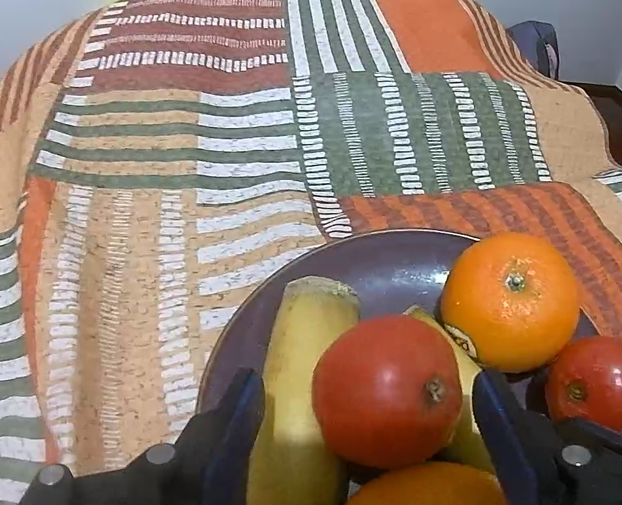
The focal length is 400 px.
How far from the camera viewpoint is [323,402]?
11.4cm

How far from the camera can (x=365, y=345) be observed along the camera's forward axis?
114 mm

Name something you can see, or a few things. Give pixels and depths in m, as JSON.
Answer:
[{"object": "dark plate", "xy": [369, 256], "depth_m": 0.197}, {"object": "striped bedspread", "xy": [120, 216], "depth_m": 0.232}]

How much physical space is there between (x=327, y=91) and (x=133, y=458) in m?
0.29

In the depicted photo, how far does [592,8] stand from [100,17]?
1766mm

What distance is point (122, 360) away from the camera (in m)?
0.18

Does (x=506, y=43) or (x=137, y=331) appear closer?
(x=137, y=331)

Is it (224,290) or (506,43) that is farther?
(506,43)

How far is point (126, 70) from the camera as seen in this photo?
11.43 inches

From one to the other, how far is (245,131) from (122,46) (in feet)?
0.51

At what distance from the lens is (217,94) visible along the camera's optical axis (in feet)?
1.01

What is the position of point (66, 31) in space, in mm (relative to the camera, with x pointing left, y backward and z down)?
(257, -307, -223)

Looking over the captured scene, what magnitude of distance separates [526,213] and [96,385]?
0.874 feet

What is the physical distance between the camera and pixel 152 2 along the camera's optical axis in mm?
344

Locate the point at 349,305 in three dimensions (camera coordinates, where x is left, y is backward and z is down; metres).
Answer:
(-0.016, -0.168, 0.022)

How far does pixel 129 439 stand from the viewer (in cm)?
15.6

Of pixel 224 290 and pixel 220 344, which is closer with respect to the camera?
pixel 220 344

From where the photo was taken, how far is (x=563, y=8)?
1.14 metres
